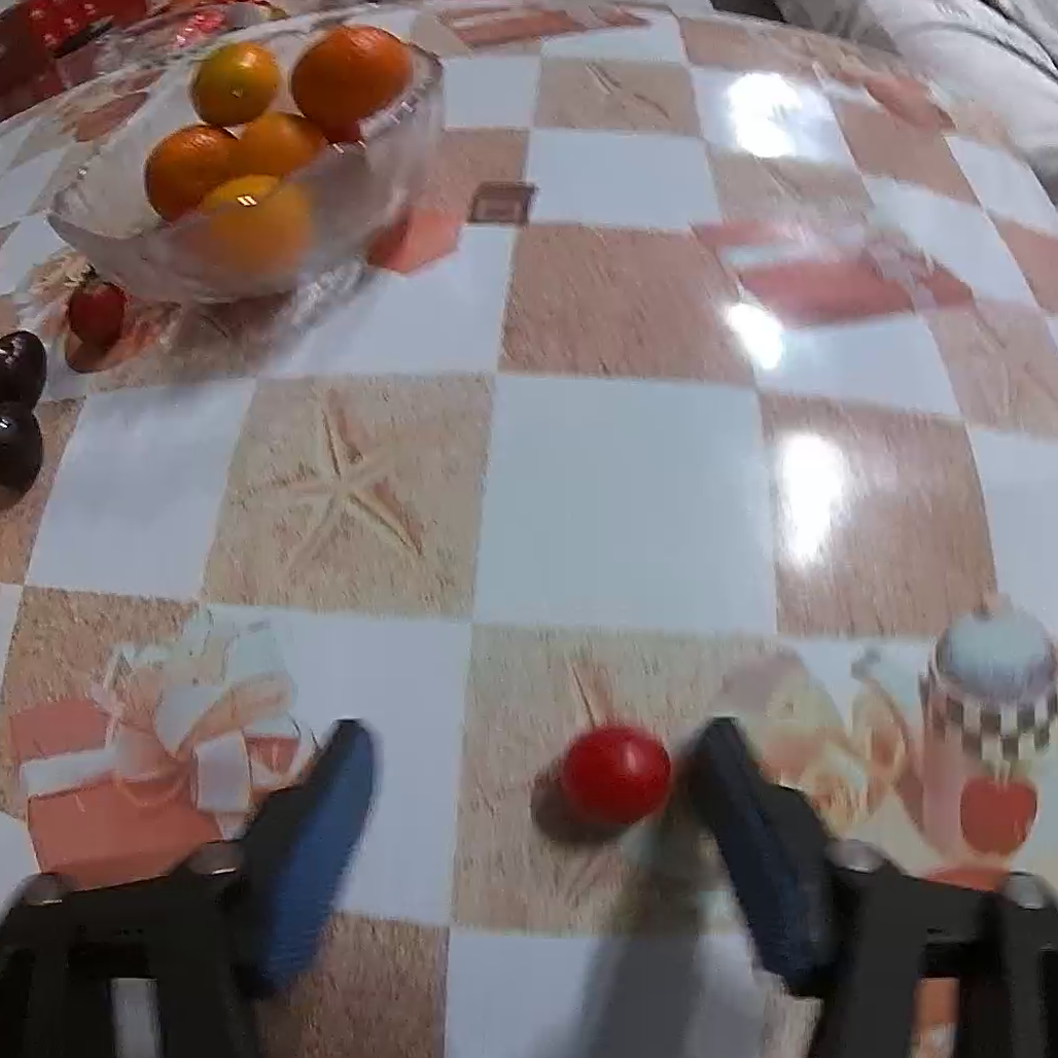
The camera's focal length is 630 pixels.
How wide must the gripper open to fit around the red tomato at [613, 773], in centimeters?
Close to 2.0 cm.
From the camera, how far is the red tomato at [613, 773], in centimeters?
About 10.6 cm from the camera.
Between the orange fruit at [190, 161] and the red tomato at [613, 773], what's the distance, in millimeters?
Around 217 mm.
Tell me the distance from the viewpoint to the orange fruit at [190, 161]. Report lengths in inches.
Approximately 6.0 in.
